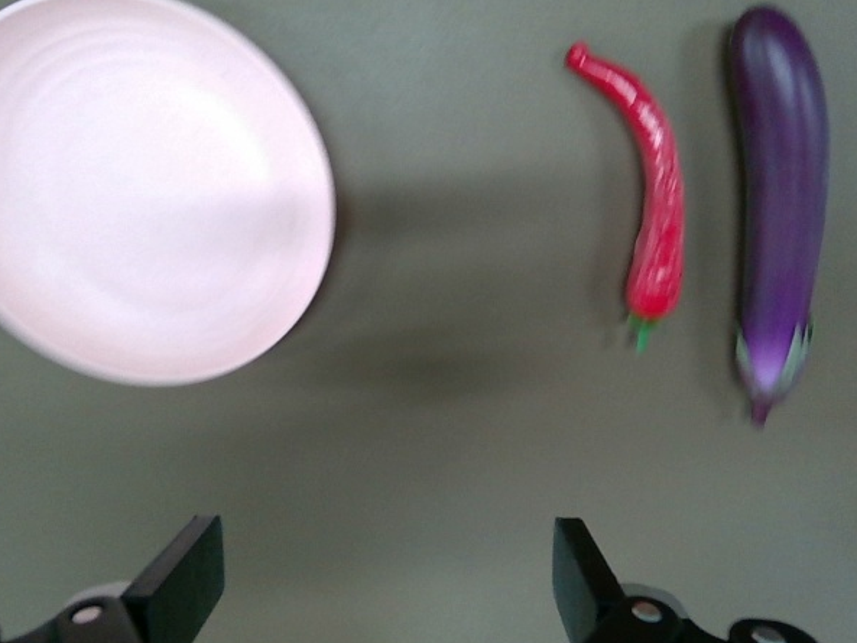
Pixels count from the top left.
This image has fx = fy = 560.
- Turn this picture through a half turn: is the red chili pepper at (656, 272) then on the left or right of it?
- left
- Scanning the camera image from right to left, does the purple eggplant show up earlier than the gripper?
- yes
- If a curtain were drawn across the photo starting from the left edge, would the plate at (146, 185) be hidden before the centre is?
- yes
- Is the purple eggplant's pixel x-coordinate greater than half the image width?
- yes
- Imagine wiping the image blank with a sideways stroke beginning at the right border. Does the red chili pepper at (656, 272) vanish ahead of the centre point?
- yes
